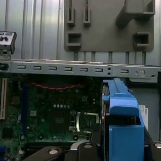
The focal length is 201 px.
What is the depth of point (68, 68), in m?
0.288
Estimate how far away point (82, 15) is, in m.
0.455
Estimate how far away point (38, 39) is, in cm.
45.7
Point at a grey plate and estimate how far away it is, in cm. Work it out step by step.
Pixel: (108, 5)
Opposite edges: (64, 4), (155, 4)
Span in pixels = 155 - 64 = 91 px
Real span ~ 20.2 cm
Depth = focal length * real span / span in pixels = 201 * 20.2 / 91 = 44.6 cm
